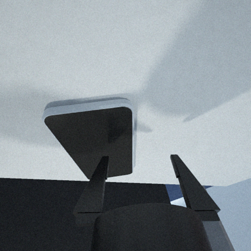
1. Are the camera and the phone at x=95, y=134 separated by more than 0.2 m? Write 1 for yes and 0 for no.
0
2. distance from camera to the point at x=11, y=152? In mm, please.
142
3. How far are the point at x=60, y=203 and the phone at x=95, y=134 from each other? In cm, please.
40.3
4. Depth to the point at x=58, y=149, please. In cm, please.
14.8
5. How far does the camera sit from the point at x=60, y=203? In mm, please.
411
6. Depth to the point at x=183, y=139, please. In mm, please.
168
